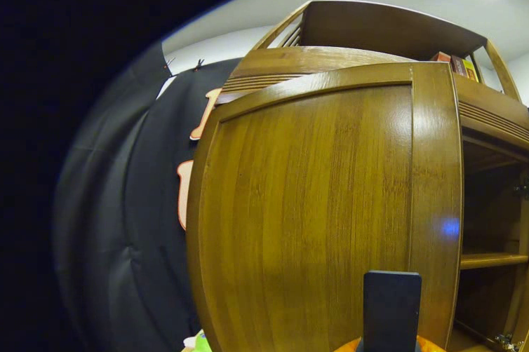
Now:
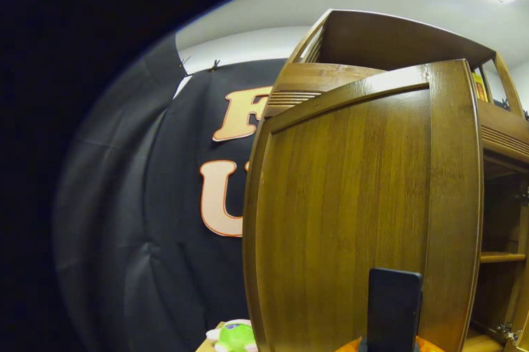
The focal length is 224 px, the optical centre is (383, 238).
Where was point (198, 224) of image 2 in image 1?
[177, 227]
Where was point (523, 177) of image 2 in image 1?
[524, 167]
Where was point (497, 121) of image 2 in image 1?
[492, 103]
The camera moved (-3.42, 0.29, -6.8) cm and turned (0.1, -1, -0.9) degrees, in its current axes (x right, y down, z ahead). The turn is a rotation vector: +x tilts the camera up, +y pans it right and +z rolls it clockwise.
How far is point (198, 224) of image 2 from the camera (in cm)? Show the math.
Match in image 1: (177, 227)
Lens distortion: too large to triangulate
Depth by eye ~ 59.2 cm
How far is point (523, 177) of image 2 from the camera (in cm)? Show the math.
Match in image 1: (524, 167)
Lens distortion: too large to triangulate
Depth by eye ~ 43.1 cm
